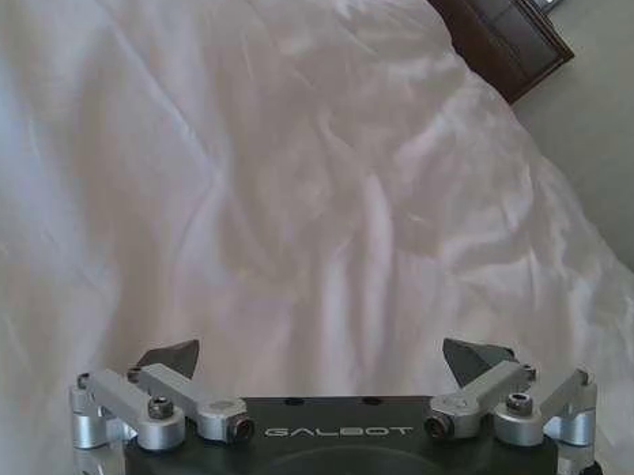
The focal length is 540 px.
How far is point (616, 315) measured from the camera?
93.1 centimetres

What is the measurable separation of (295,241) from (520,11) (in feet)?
9.10

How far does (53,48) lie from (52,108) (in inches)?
1.34

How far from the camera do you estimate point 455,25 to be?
8.999ft

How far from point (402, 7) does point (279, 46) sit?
31.34 inches

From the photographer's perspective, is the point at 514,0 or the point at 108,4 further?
the point at 514,0

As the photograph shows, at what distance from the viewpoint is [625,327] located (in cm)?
97.3

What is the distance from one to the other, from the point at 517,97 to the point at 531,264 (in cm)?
238.3

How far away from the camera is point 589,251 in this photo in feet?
3.73

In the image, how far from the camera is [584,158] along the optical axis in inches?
127.01

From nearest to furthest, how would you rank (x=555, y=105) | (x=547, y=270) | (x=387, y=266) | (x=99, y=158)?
(x=99, y=158)
(x=387, y=266)
(x=547, y=270)
(x=555, y=105)

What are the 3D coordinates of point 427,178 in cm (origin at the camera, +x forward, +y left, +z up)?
(59.8, -12.2, 6.5)

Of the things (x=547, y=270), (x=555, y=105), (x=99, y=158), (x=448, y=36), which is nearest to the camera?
(x=99, y=158)

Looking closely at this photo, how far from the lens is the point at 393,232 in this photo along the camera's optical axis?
417 mm

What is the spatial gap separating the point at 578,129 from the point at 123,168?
134.35 inches

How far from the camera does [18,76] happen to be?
8.09 inches

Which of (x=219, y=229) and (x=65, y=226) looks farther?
(x=219, y=229)

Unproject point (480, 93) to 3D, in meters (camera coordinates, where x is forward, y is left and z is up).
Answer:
(1.247, -0.378, 0.334)

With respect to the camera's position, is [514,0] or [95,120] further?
[514,0]

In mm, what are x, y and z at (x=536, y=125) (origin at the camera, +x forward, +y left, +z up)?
(3235, -1309, 667)

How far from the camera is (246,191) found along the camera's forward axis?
11.50 inches

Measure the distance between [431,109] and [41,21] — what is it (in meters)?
0.64

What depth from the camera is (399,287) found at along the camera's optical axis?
389mm
